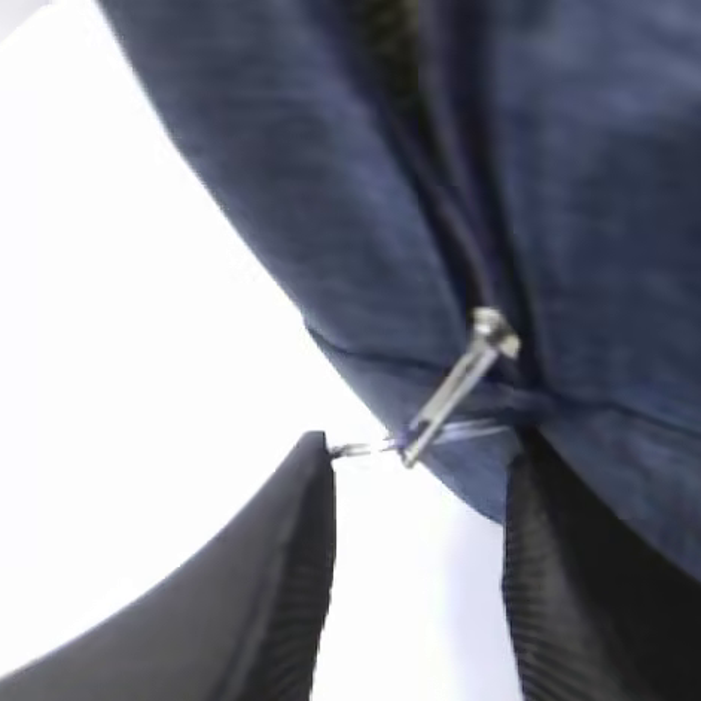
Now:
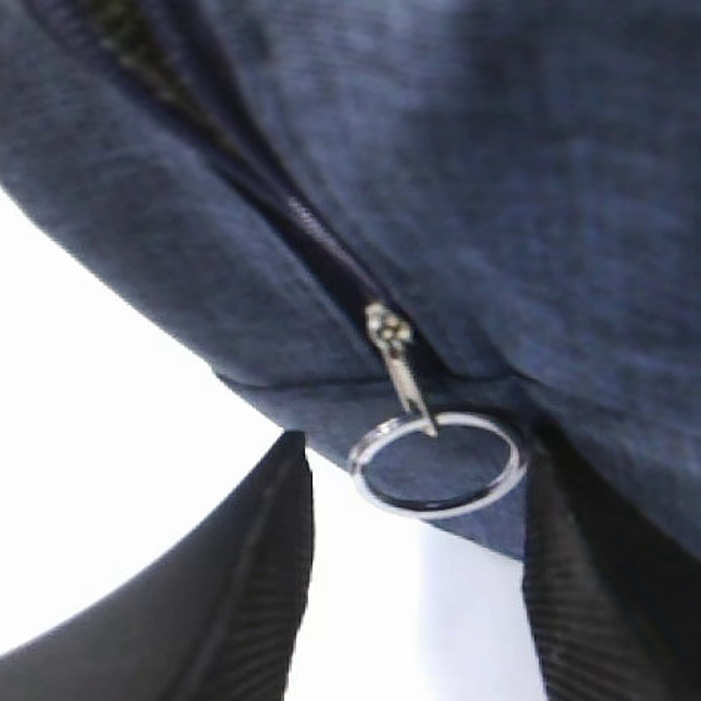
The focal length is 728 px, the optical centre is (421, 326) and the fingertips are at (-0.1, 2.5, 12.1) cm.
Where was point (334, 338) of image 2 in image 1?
[438, 325]
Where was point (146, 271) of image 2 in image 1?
[272, 216]
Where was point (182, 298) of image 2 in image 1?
[298, 249]
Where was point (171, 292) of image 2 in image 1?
[290, 241]
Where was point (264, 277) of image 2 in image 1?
[386, 248]
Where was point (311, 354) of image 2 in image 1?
[409, 334]
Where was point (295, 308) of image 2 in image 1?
[408, 286]
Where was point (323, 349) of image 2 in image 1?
[423, 332]
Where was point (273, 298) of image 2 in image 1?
[388, 270]
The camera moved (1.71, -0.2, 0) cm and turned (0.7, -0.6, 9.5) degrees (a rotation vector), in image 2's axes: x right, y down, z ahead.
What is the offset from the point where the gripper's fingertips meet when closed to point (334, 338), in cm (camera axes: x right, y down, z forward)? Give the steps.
Same point in image 1: (438, 325)
Lens distortion: small
Corrected for the turn = (438, 325) rotated by (-0.7, 0.6, -9.5) degrees = (446, 330)
Disparity in x = 446 - 334 = 112 px
Pixels from centre = 446 - 421 = 25 px
Depth = (focal length * move right - pixels from centre * move ahead) / disparity = (728 * 1.71 - 25 * 0) / 112 = (1244.88 - 0) / 112 = 1244.88 / 112 = 11.1 cm
Right of the camera = (x - centre x) * depth / focal length = (334 - 421) * 11.1 / 728 = -1.3 cm
Down from the camera = (y - centre y) * depth / focal length = (338 - 326) * 11.1 / 728 = 0.2 cm
Offset = (right, down, depth) - fingertips = (-1.3, 0.2, 11.1) - (-0.1, 2.5, 12.1) = (-1.2, -2.3, -1.0) cm
If I closed now, would that point be between the fingertips? no
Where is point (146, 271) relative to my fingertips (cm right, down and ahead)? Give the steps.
Same point in image 1: (272, 216)
Lens distortion: small
Corrected for the turn = (272, 216) rotated by (-0.7, 0.6, -9.5) degrees = (265, 251)
Disparity in x = 265 - 146 = 119 px
Pixels from centre = 265 - 421 = -156 px
Depth = (focal length * move right - pixels from centre * move ahead) / disparity = (728 * 1.71 - (-156) * 0) / 119 = (1244.88 - 0) / 119 = 1244.88 / 119 = 10.5 cm
Right of the camera = (x - centre x) * depth / focal length = (146 - 421) * 10.5 / 728 = -4.0 cm
Down from the camera = (y - centre y) * depth / focal length = (271 - 326) * 10.5 / 728 = -0.8 cm
Offset = (right, down, depth) - fingertips = (-4.0, -0.8, 10.5) - (-0.1, 2.5, 12.1) = (-3.9, -3.3, -1.6) cm
If I closed now, would that point be between the fingertips? no
